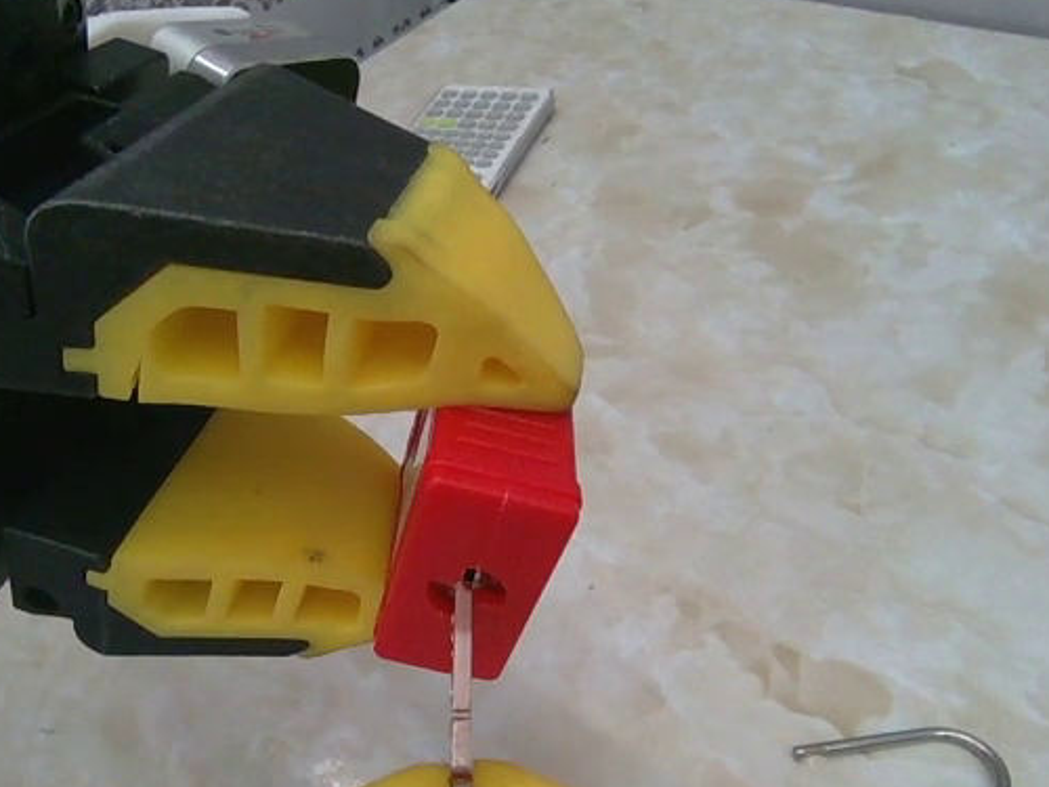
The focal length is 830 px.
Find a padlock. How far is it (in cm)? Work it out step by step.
Location: (483, 536)
Opposite edges: (403, 523), (560, 552)
Size in the image = √((560 − 403)² + (552 − 523)²) = 160 px
Physical size ≈ 2.1 cm
Depth = focal length × physical size / size in the image = 830 × 2.1 / 160 = 10.9 cm
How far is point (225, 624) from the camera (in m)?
0.136
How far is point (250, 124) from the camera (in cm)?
10.7
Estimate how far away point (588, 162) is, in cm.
48.3
